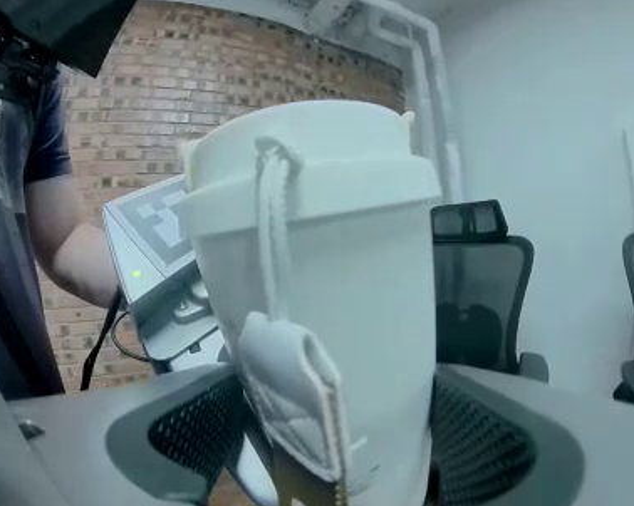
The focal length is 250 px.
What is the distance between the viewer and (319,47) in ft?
4.231

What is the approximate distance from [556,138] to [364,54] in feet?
4.405

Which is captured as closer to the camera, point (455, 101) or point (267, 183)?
point (267, 183)

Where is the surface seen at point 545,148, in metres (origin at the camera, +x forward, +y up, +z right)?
(0.871, 0.496, 1.096)

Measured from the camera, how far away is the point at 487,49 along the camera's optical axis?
1004mm

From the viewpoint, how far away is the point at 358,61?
56.04 inches

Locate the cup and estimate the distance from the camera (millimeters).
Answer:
(326, 295), 58 millimeters

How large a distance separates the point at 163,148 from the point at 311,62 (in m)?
0.972

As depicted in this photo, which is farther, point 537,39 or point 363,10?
point 363,10

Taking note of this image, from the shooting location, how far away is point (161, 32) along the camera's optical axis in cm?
89.1

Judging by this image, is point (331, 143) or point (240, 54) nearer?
point (331, 143)

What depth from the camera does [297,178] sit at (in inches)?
2.09

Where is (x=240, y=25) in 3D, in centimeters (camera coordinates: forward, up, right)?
(106.5, 123.4, -45.0)

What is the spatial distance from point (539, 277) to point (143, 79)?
2122mm

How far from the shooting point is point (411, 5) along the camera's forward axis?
1163 mm

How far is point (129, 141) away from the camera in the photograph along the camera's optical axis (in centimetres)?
90.3

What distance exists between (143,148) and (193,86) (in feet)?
1.246

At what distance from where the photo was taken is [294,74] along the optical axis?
1229 millimetres
